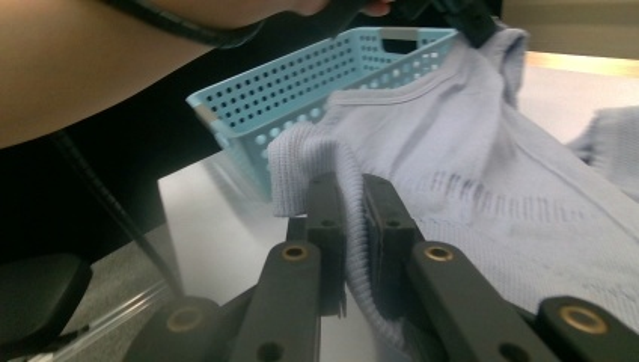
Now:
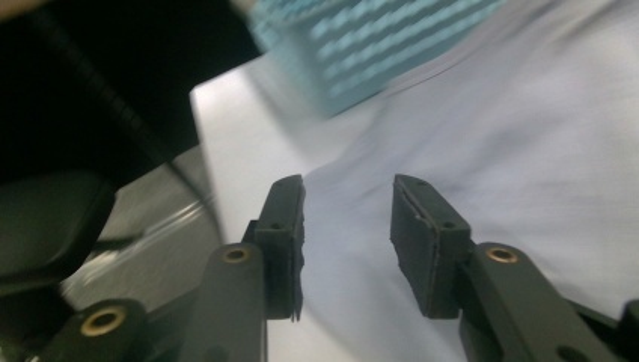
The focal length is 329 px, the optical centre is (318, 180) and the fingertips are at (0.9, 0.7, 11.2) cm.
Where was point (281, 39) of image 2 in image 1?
[231, 145]
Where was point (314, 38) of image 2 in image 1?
[259, 143]
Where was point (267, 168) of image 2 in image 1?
[224, 242]
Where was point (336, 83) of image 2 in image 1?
[275, 175]
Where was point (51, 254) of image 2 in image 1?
[28, 330]
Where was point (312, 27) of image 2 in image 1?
[256, 137]
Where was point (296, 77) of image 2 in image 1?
[246, 170]
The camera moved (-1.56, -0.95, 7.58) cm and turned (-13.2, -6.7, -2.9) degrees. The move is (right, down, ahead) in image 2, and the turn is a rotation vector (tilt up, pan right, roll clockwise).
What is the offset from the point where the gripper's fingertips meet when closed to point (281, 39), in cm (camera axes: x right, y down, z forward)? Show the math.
Same point in image 1: (231, 145)
Lens distortion: small
With the camera's turn undone = (231, 145) rotated by (13.2, 6.7, 2.9) degrees = (272, 63)
Shift in y = 63 − 39 = 24 px
Pixels from centre = 63 − 180 = -117 px
Depth = (focal length × move down − pixels from centre × move ahead) / shift = (329 × (-0.95) − (-117) × 7.58) / 24 = (-312.55 − (-886.86)) / 24 = 574.31 / 24 = 23.9 cm
Right of the camera = (x − centre x) × depth / focal length = (281 − 318) × 23.9 / 329 = -2.7 cm
Down from the camera = (y − centre y) × depth / focal length = (39 − 180) × 23.9 / 329 = -10.2 cm
From the fingertips = (right, down, depth) − fingertips = (-2.7, -10.2, 23.9) − (0.9, 0.7, 11.2) = (-3.6, -10.9, 12.7) cm
Between the fingers? no
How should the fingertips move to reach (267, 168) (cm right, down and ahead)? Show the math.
Same point in image 1: (224, 242)
Lens distortion: small
With the camera's turn undone = (224, 242) rotated by (13.2, 6.7, 2.9) degrees = (265, 161)
Shift in y = 161 − 168 = -7 px, too small to triangulate
Depth by eye ≈ 24.7 cm
Right of the camera = (x − centre x) × depth / focal length = (267 − 318) × 24.7 / 329 = -3.8 cm
Down from the camera = (y − centre y) × depth / focal length = (168 − 180) × 24.7 / 329 = -0.9 cm
From the fingertips = (right, down, depth) − fingertips = (-3.8, -0.9, 24.7) − (0.9, 0.7, 11.2) = (-4.7, -1.6, 13.5) cm
Between the fingers? no
